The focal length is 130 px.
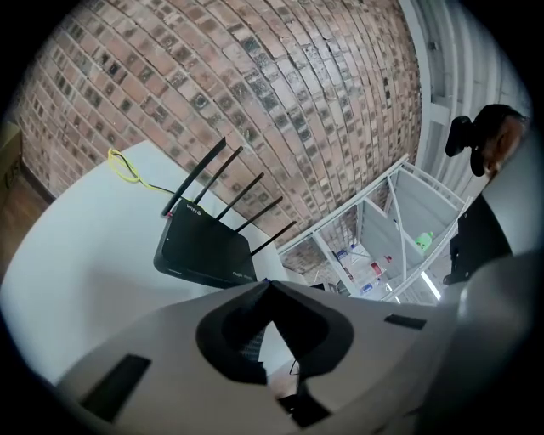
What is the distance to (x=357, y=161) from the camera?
26.22 inches

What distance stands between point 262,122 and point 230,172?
22.8 cm

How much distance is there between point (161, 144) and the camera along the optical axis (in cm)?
33.8

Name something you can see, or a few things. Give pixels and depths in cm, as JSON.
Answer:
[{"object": "router", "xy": [204, 246], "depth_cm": 25.6}]

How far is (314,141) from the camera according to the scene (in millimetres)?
518

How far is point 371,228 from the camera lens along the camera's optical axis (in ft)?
3.184

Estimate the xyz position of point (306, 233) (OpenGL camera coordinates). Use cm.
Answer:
(23.7, -11.4, -87.6)

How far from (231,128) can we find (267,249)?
0.585 meters

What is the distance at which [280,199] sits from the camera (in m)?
0.418

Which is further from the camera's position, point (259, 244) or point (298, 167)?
point (259, 244)

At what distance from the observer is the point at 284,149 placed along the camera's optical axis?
50.9cm

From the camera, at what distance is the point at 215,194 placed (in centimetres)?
54.1

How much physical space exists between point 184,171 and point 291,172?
1.508 ft

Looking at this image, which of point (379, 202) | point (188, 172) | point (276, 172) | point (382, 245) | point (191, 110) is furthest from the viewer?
point (379, 202)

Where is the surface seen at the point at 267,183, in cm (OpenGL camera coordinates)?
(-2.4, 15.5, -59.2)

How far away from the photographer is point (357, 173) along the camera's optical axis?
0.734 meters

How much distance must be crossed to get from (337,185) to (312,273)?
4.881 feet

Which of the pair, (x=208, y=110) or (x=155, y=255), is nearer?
(x=155, y=255)
